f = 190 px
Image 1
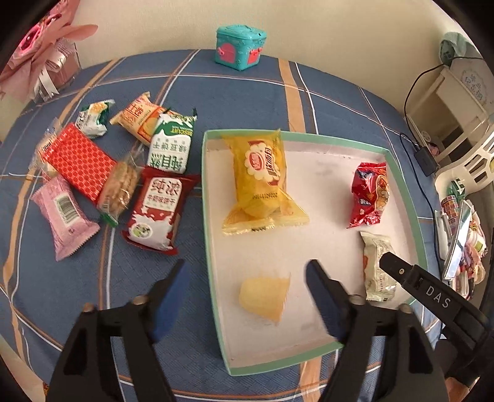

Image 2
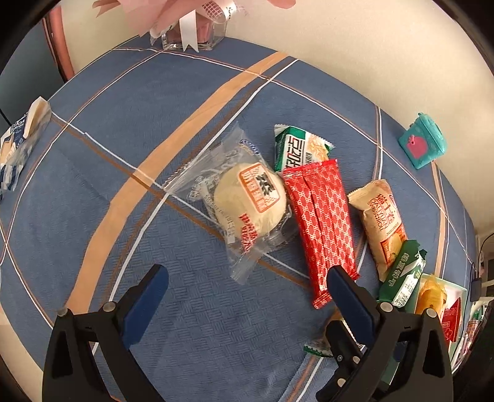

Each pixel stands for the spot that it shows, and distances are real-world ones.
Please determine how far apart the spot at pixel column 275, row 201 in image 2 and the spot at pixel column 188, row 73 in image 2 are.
24.7 cm
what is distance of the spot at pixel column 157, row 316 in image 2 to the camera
12.5 cm
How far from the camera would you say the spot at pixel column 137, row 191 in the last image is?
15.5 cm
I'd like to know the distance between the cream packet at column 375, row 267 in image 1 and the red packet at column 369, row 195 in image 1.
8.1 cm
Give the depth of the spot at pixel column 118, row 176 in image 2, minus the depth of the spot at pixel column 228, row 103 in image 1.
-8.8 cm
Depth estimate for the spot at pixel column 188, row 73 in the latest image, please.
22.1 cm
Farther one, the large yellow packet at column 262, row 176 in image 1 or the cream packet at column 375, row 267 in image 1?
the cream packet
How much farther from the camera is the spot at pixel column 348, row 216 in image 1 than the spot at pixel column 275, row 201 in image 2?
8.0 cm
